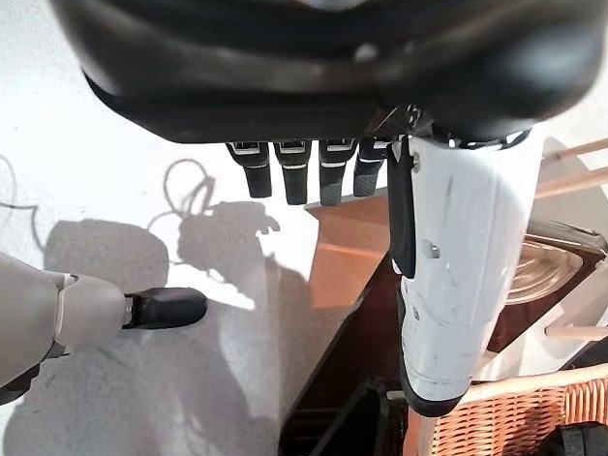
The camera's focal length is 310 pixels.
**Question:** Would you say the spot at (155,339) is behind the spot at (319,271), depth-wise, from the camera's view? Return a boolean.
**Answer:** False

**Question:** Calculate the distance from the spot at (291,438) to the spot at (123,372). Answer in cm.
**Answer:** 25.6

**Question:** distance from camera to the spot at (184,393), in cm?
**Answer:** 45.6

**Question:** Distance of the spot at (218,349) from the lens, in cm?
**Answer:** 47.4

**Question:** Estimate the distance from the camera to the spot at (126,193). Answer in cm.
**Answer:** 46.1

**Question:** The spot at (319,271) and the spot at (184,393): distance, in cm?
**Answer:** 26.4

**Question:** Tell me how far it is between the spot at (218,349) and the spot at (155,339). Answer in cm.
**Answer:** 8.9

